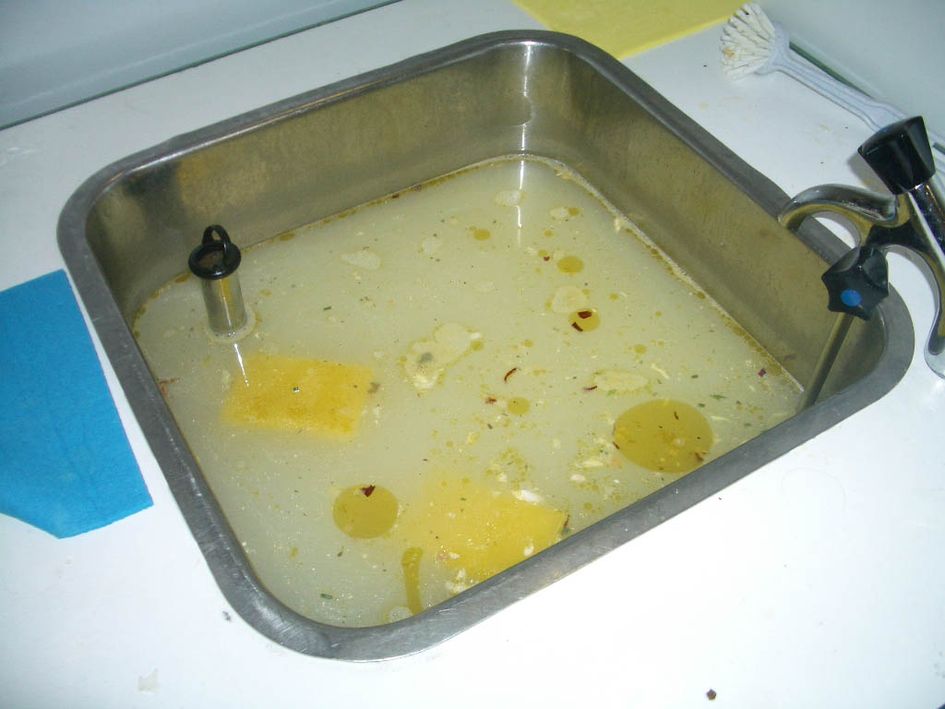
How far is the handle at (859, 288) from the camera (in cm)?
57.3
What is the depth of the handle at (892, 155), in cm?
54.5
